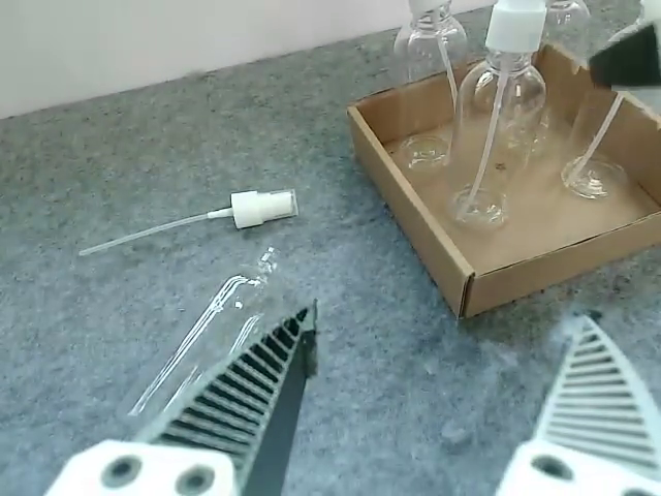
What's farther from the viewpoint: the spot at pixel [477, 432] or the spot at pixel [12, 165]?

The spot at pixel [12, 165] lies farther out.

Tell me the distance between the camera and the spot at pixel [327, 149].

Depth: 13.4in.

Which would the camera see as farther away: the spot at pixel [629, 24] or the spot at pixel [355, 194]?

The spot at pixel [629, 24], I'd say.

how far away is the spot at pixel [63, 278] from the camera in this shot

11.7in, roughly.

How far is the spot at pixel [327, 149] located from the spot at pixel [477, 432]?

Looks like 8.4in.

